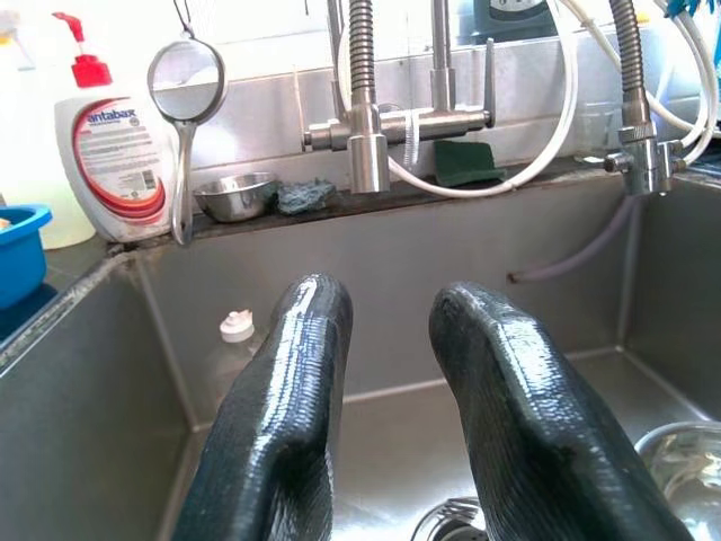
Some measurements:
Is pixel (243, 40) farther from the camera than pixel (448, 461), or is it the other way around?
pixel (243, 40)
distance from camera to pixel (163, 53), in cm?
42.2
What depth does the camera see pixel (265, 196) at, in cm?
43.5
